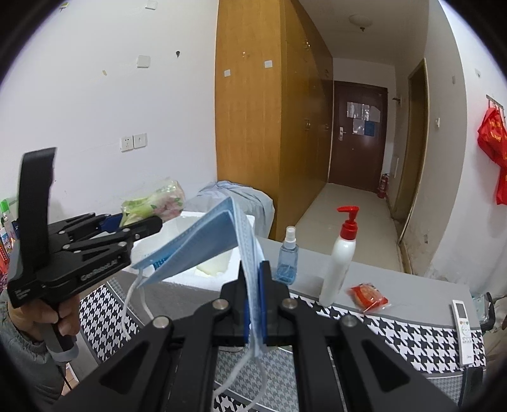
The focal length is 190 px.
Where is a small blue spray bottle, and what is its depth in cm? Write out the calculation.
Position in the image: (288, 257)
Edges: (278, 253), (298, 258)
Span in pixels = √((298 − 278)² + (258 − 253)²) = 21 px
True span ≈ 4.1 cm
Depth = focal length × true span / span in pixels = 190 × 4.1 / 21 = 37.1 cm
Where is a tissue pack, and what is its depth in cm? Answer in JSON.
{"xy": [155, 202], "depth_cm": 18.0}
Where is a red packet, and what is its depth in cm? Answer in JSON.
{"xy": [367, 296], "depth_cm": 31.9}
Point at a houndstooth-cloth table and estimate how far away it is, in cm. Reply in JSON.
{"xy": [396, 329], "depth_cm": 25.1}
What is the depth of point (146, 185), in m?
1.10
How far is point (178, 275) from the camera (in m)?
0.20
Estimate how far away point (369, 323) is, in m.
0.28
